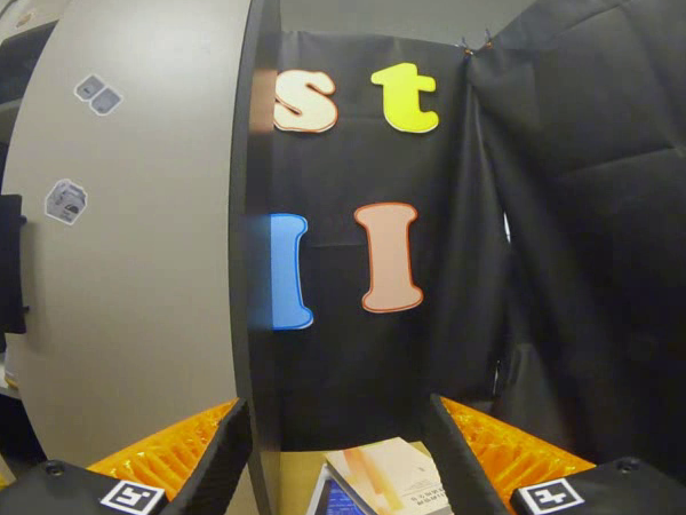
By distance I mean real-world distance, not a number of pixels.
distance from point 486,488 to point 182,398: 32.5 centimetres
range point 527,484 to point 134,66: 46.5 centimetres
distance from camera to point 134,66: 29.3 centimetres
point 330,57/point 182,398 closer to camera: Point 182,398
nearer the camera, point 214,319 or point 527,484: Point 527,484
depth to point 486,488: 7.5 centimetres
